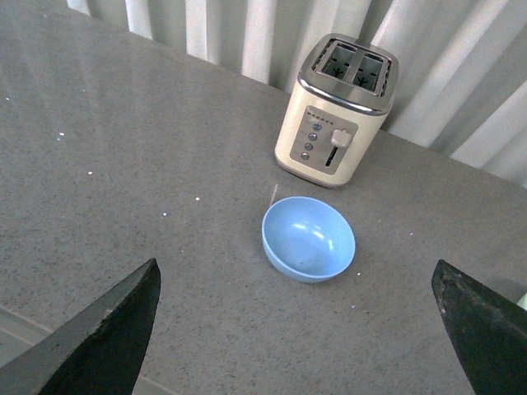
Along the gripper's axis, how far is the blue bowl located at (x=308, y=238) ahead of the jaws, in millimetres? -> The blue bowl located at (x=308, y=238): 336 millimetres.
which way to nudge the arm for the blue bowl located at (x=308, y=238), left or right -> Looks like right.
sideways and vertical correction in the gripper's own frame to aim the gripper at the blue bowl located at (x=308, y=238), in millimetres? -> Go 62 millimetres right and 234 millimetres down.
